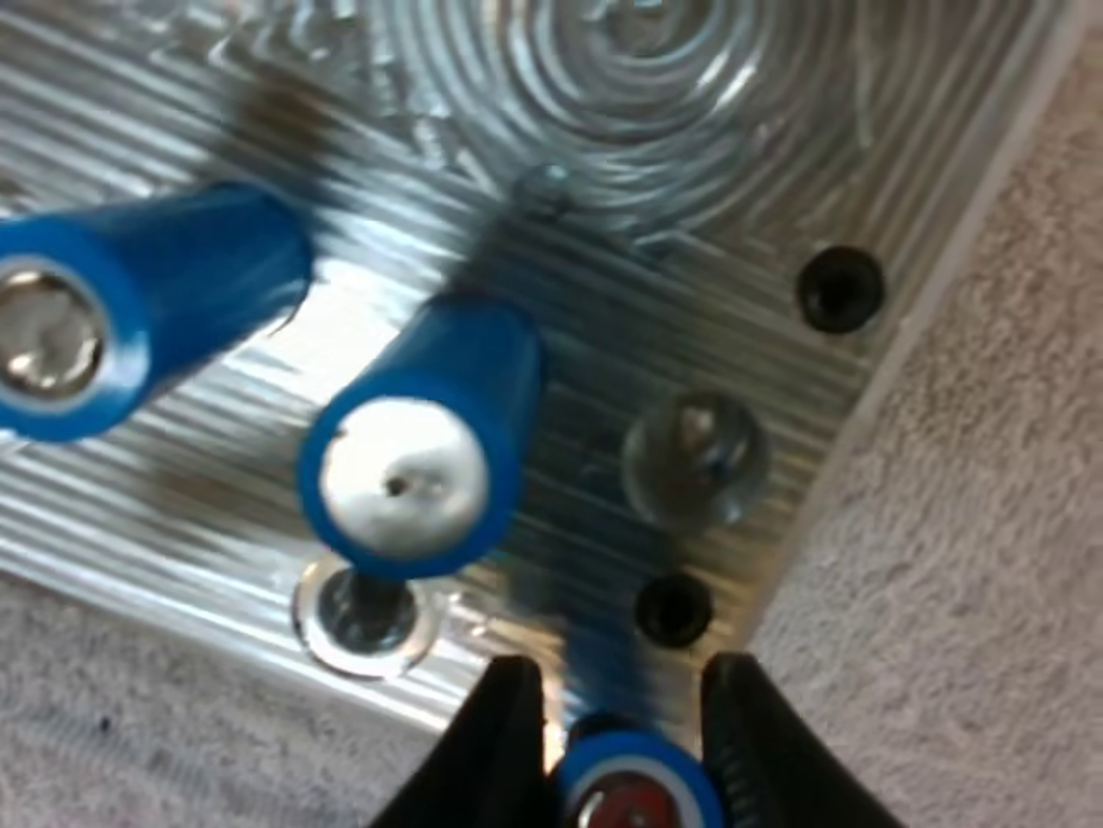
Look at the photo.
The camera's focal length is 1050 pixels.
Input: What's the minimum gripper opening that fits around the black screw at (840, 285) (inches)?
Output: 0.4 in
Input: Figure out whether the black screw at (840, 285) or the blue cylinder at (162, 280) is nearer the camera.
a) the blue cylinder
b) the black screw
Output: a
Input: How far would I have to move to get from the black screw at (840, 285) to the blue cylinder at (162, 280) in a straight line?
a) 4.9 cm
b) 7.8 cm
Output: b
